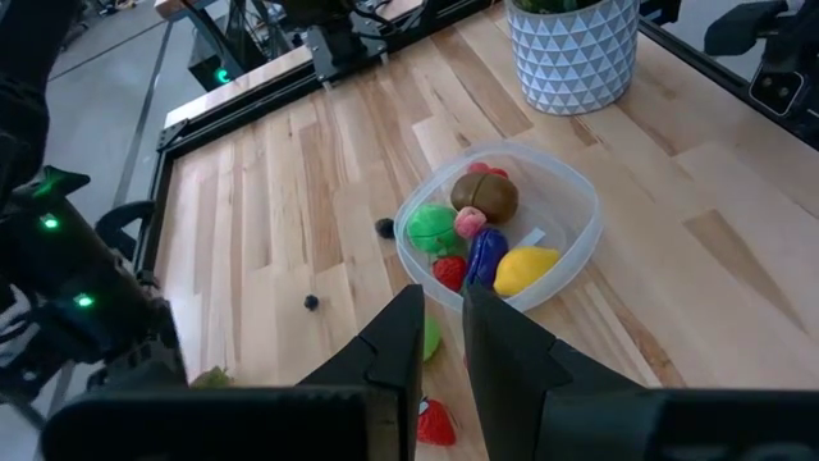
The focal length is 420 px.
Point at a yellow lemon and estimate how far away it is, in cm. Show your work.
Location: (527, 261)
Endpoints: (511, 250), (533, 281)
Apparent size = sqrt((533 - 511)**2 + (281 - 250)**2) = 38 px
Physical size ~ 3.2 cm
Distance = focal length * physical size / apparent size = 420 * 3.2 / 38 = 35.4 cm
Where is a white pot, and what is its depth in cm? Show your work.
Location: (576, 46)
Endpoints: (516, 57), (634, 57)
Apparent size = 634 - 516 = 118 px
Physical size ~ 12.2 cm
Distance = focal length * physical size / apparent size = 420 * 12.2 / 118 = 43.4 cm
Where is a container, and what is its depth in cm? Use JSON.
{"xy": [558, 209], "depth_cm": 41.3}
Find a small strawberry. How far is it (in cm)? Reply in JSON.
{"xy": [437, 433], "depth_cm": 31.4}
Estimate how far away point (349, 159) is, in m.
0.567
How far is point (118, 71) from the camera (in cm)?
373.9
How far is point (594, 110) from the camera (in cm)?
47.0
